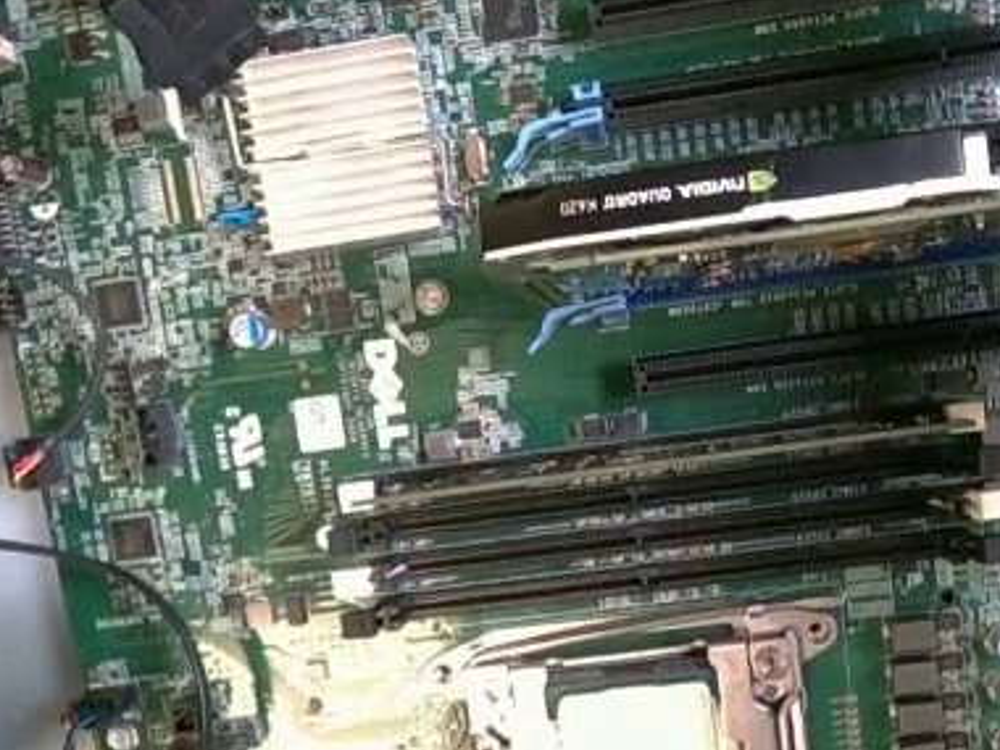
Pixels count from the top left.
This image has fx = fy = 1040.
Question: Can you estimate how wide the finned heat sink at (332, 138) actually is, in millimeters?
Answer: 43 millimeters.

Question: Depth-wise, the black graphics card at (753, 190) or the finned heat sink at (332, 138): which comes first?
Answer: The black graphics card.

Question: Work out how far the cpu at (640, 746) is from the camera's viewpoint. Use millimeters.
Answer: 259 millimeters.

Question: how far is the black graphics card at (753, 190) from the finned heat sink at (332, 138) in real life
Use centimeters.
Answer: 11.0 centimeters.

